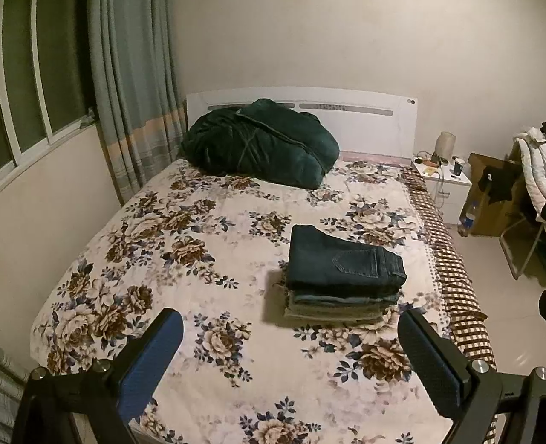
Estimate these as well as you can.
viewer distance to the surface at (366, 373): 600 millimetres
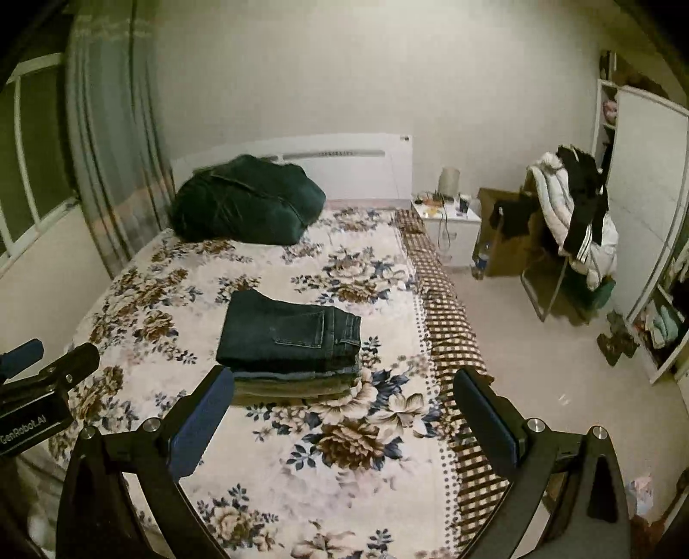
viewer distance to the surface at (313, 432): 582 millimetres
